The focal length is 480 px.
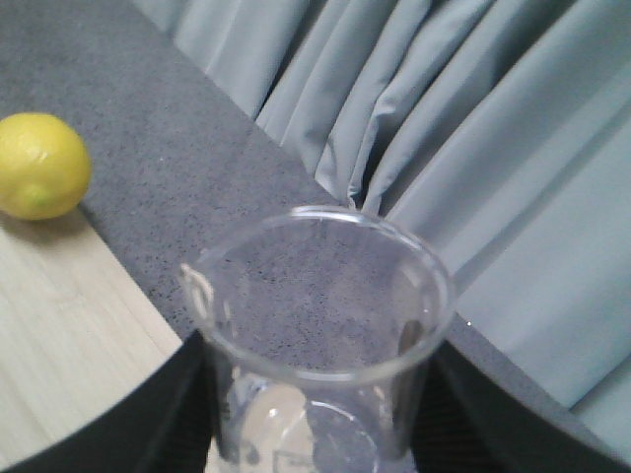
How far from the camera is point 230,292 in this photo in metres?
0.091

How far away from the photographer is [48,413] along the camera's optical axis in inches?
10.05

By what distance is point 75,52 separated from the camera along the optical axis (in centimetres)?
55.9

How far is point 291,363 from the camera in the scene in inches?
4.55

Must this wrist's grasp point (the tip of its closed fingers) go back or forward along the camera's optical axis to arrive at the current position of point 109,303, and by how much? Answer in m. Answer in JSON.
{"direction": "forward", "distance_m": 0.202}

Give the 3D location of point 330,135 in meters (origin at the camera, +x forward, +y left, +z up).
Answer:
(0.614, -0.015, 0.115)

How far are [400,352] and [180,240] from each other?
1.120ft

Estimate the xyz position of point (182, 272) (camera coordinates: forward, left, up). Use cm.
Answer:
(38.9, 10.9, -3.7)

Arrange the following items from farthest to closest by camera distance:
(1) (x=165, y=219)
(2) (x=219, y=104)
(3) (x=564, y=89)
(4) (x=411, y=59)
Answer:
(2) (x=219, y=104)
(4) (x=411, y=59)
(3) (x=564, y=89)
(1) (x=165, y=219)

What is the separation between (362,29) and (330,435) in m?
0.535

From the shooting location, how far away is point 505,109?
0.481 meters

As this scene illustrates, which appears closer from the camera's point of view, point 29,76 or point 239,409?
point 239,409

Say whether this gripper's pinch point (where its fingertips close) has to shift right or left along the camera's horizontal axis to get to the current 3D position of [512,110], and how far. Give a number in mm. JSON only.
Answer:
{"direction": "right", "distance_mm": 190}

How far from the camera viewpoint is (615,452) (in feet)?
1.680

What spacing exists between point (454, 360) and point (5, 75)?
52.3 cm

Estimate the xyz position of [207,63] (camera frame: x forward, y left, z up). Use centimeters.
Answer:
(69.0, 15.8, 23.1)

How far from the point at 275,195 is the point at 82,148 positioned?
0.254m

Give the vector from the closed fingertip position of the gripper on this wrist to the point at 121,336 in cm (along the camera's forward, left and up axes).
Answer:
(18.9, 12.5, -3.8)

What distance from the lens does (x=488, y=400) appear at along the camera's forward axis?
0.079 metres

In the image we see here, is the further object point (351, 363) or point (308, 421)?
point (351, 363)

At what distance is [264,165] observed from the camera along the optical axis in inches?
23.32

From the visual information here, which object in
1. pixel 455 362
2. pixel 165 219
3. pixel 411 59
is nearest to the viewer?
pixel 455 362

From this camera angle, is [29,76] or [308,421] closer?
[308,421]

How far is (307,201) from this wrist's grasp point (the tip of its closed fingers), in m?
0.467

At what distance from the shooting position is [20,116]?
0.312 metres

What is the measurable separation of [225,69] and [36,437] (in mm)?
533

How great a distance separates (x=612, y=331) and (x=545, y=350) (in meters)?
0.069
